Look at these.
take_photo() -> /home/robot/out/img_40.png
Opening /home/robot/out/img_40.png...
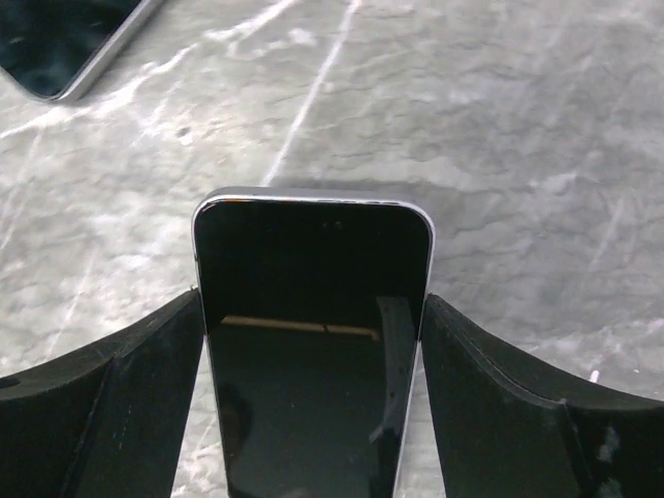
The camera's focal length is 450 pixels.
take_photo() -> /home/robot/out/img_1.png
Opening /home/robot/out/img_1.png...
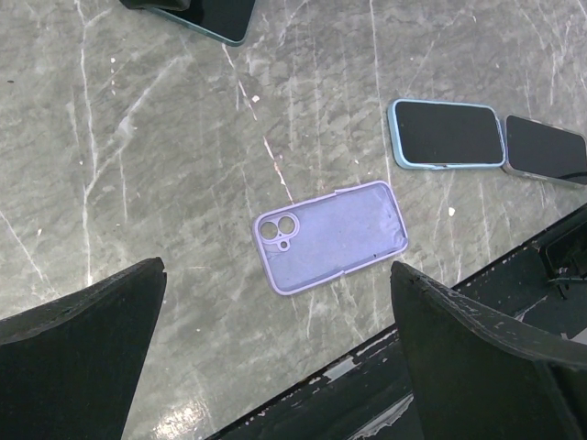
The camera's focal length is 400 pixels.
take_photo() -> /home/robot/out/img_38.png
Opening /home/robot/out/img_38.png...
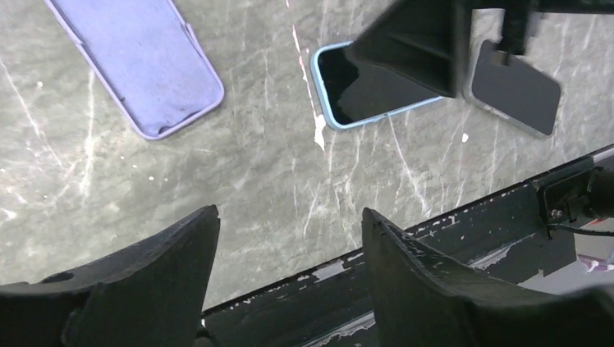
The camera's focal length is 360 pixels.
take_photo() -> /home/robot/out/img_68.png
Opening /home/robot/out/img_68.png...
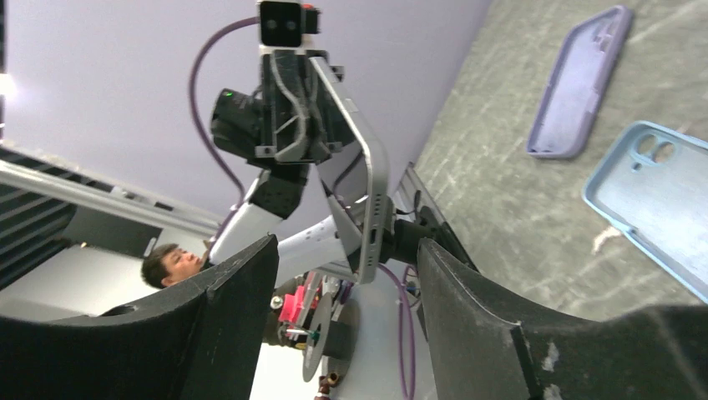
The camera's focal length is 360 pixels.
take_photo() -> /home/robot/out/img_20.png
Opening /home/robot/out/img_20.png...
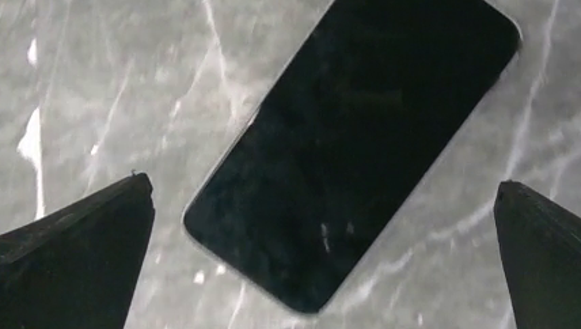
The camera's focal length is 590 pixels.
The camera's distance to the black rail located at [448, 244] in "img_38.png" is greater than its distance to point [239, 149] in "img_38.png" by 0.087 metres.
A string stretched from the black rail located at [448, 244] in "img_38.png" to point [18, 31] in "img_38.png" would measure 0.424 metres.
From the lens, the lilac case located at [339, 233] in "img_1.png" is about 0.383 metres away.
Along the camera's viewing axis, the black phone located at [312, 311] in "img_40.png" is 0.145 metres out.
